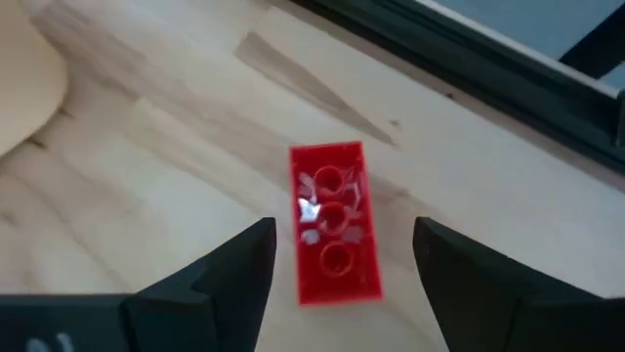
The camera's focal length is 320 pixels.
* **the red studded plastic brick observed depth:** 126 mm.
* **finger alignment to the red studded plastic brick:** Left by 3 mm, down by 11 mm.
